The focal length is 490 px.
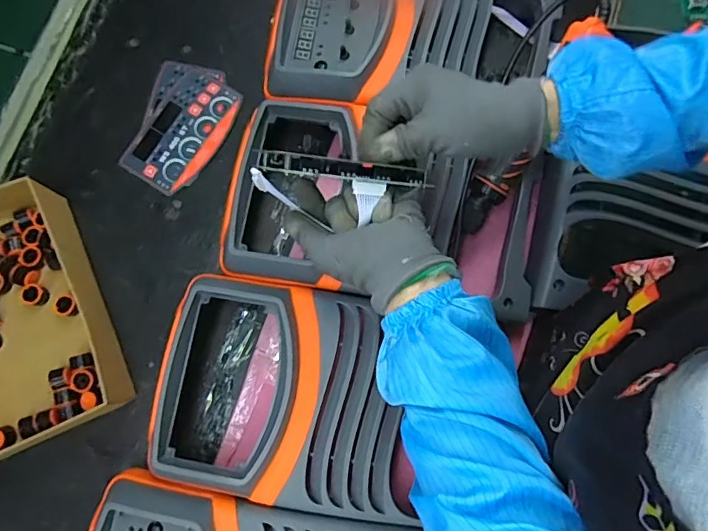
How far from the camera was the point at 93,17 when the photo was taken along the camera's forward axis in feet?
2.00

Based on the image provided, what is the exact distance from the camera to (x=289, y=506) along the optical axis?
1.438 feet

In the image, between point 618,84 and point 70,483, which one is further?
point 70,483

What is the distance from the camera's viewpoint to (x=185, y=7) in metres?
0.62

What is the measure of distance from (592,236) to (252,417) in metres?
0.41

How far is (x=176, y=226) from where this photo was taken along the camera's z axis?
1.869 feet

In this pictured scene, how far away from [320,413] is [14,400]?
1.070 feet

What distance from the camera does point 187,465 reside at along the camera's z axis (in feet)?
1.45

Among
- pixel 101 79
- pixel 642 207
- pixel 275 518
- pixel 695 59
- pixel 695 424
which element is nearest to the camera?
pixel 695 424

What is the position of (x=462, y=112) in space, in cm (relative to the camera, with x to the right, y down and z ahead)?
(7.9, -11.2, 36.2)

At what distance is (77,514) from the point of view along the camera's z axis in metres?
0.51

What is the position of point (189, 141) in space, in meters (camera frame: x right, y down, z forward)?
(-0.194, -0.147, 0.582)

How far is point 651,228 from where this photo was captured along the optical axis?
0.49 meters

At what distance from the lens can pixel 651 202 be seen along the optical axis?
491mm

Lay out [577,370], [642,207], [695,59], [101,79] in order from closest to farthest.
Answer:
[577,370], [695,59], [642,207], [101,79]

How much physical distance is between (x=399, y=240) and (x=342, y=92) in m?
0.23

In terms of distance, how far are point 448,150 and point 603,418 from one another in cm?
22.3

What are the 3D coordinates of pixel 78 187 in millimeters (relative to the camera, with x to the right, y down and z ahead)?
(-318, -91, 570)

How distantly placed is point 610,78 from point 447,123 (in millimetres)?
112

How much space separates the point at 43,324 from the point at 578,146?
0.55m

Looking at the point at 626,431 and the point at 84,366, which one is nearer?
the point at 626,431

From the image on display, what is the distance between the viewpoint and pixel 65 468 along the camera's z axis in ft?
1.70
